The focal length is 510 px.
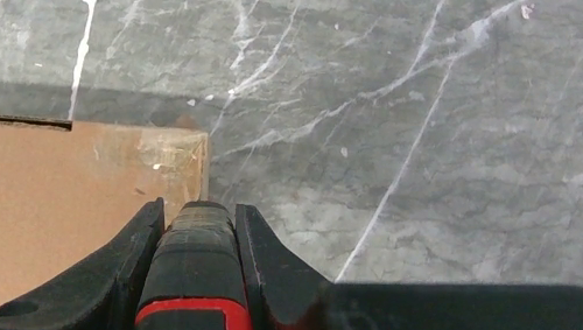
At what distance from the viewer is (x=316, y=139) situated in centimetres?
29.9

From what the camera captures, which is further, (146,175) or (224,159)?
(224,159)

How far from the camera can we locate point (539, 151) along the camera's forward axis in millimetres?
316

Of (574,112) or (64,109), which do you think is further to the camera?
(574,112)

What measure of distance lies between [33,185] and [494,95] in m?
0.261

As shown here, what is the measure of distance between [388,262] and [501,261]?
0.065 m

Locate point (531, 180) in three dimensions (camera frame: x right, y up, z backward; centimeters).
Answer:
(13.7, -0.8, -31.4)

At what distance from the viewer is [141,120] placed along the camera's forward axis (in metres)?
0.287

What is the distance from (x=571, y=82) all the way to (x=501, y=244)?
10.6cm

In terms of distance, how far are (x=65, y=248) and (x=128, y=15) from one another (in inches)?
5.81

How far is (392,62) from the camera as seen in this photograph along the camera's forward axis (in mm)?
309

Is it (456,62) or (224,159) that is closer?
(224,159)

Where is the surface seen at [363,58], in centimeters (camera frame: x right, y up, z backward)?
(4.1, 6.3, -30.7)

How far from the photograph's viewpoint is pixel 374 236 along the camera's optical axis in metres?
0.300

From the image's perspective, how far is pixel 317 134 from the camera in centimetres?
30.0

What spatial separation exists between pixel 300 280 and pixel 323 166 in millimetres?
211

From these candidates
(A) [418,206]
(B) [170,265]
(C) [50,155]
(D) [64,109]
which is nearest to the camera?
(B) [170,265]

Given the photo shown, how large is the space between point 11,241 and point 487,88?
10.76 inches

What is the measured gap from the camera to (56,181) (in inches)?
8.55

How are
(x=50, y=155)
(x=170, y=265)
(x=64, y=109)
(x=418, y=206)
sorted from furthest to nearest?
(x=418, y=206)
(x=64, y=109)
(x=50, y=155)
(x=170, y=265)

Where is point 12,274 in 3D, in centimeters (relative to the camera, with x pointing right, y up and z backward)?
(-12.5, -4.9, -21.2)

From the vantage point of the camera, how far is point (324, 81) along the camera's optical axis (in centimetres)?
30.3

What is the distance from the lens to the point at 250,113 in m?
0.296
